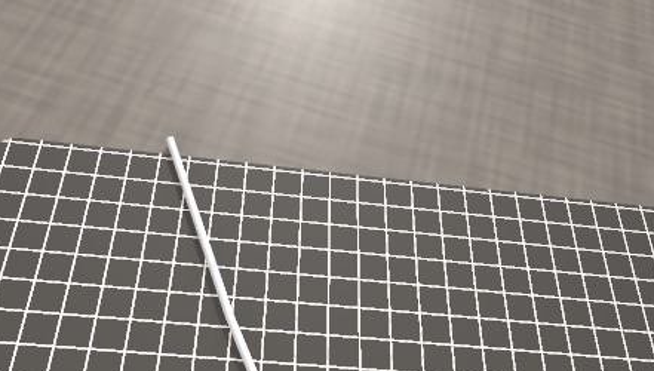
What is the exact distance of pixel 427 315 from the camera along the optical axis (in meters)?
0.25

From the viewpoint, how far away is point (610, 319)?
0.848ft

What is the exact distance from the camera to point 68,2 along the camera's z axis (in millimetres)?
305

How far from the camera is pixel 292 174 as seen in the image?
10.68 inches

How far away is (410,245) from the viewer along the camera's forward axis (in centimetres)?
26.2

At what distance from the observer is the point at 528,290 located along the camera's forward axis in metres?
0.26
